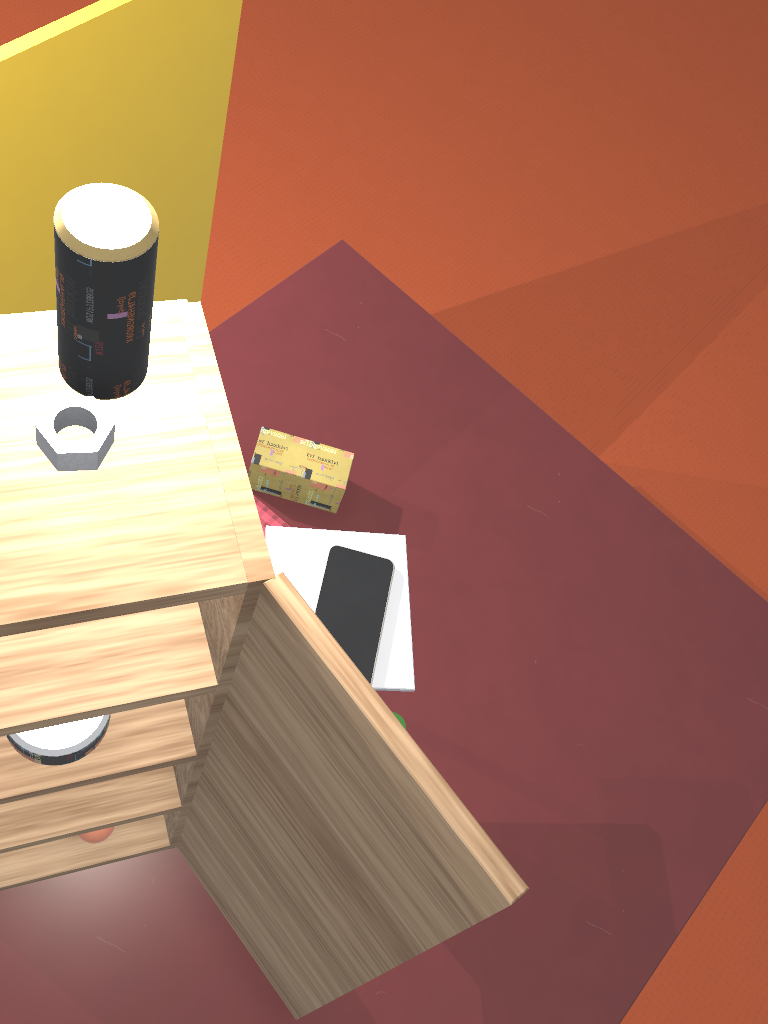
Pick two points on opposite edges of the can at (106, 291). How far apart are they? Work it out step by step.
Actual size ≈ 5.1 cm
Edge pixels: (56, 291), (153, 291)
Apparent size = 153 - 56 = 97 px
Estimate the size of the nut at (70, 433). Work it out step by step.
Actual size ≈ 4.3 cm
Edge pixels: (36, 435), (114, 431)
Apparent size = √((114 - 36)² + (435 - 431)²) = 78 px
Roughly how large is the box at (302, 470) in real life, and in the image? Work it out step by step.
Actual size ≈ 12.5 cm
Edge pixels: (253, 456), (346, 484)
Apparent size = √((346 - 253)² + (484 - 456)²) = 97 px
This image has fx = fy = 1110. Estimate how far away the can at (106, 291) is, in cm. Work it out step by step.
Distance from the camera = focal length · actual size / apparent size = 1110 · 5.1 / 97 = 58.4 cm
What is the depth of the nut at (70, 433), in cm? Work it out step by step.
Distance from the camera = focal length · actual size / apparent size = 1110 · 4.3 / 78 = 61.2 cm
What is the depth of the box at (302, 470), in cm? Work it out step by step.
Distance from the camera = focal length · actual size / apparent size = 1110 · 12.5 / 97 = 143.0 cm
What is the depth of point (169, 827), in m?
1.204
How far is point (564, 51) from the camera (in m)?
3.359
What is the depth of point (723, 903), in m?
2.185
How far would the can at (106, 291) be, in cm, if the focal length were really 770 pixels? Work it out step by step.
Distance from the camera = focal length · actual size / apparent size = 770 · 5.1 / 97 = 40.5 cm
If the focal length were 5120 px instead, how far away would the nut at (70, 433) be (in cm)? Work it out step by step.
Distance from the camera = focal length · actual size / apparent size = 5120 · 4.3 / 78 = 282.3 cm
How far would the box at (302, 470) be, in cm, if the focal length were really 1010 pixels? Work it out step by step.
Distance from the camera = focal length · actual size / apparent size = 1010 · 12.5 / 97 = 130.2 cm
